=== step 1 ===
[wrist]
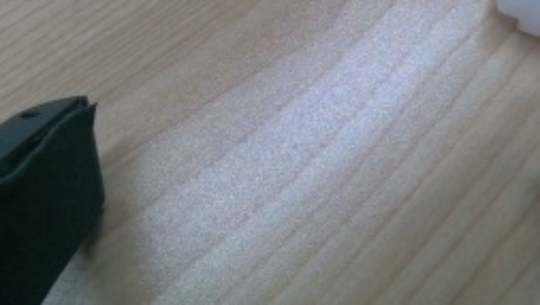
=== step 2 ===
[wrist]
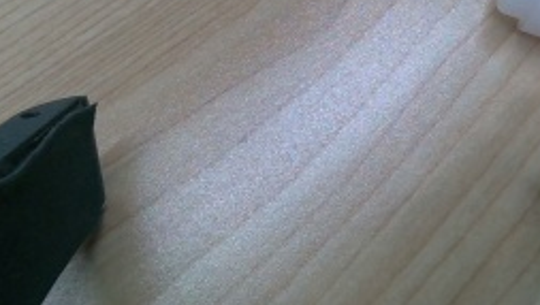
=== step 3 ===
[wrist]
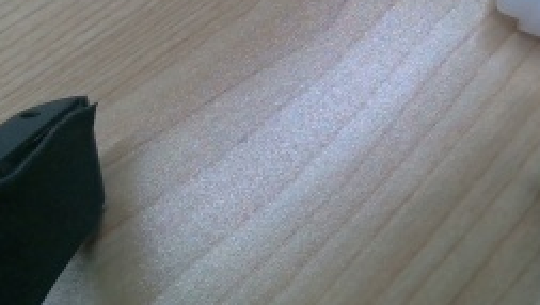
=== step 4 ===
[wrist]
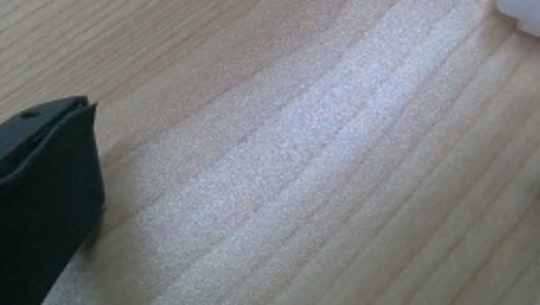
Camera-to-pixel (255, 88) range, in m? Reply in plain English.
0.105 m, roughly.

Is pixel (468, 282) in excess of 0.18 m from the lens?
nope

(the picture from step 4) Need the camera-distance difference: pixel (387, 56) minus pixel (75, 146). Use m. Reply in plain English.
It's 0.029 m farther away.

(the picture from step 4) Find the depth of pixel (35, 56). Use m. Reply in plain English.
0.111 m or so.

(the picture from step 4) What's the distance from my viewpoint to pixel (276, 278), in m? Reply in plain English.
Looks like 0.092 m.

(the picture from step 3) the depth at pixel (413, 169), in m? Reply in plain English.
I'd estimate 0.097 m.

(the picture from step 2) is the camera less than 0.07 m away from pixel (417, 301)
nope

